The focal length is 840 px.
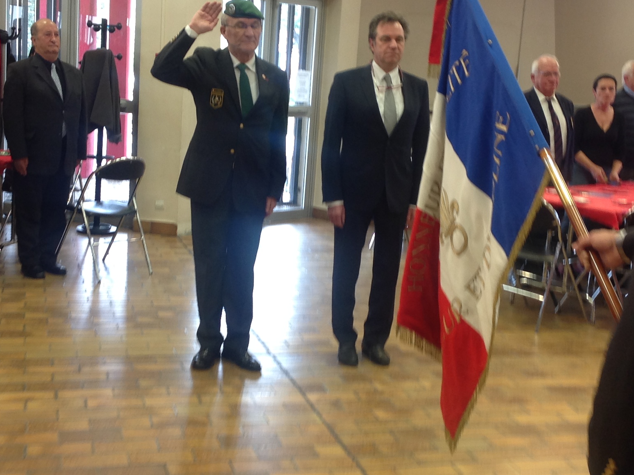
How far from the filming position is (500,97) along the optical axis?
7.23 ft

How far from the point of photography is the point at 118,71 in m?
7.77

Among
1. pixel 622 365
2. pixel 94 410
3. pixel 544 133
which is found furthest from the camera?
pixel 544 133

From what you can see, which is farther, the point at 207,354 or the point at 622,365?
the point at 207,354

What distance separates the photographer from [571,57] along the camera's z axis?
9962 millimetres

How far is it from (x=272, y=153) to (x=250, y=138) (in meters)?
0.16

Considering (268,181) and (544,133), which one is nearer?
(268,181)

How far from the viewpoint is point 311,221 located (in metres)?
8.84

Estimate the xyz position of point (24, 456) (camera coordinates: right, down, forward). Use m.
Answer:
(-1.12, 0.84, 3.22)

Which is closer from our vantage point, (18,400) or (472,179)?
(472,179)

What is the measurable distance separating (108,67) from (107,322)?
291 centimetres

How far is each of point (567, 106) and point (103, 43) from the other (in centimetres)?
399

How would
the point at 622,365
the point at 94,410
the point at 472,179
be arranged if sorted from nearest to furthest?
the point at 622,365, the point at 472,179, the point at 94,410

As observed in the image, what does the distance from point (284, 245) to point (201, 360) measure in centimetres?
332

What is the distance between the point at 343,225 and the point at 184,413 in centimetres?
126

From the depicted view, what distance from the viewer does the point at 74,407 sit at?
371 cm

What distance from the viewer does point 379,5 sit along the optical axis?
9.09 meters

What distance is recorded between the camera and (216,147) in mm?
3978

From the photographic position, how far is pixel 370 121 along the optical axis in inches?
163

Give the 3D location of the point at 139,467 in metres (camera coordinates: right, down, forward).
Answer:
(-0.67, 0.87, 3.19)

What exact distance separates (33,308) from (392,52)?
270 centimetres

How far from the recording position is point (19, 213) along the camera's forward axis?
228 inches

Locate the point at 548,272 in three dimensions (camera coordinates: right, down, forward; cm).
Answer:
(159, 24, 575)
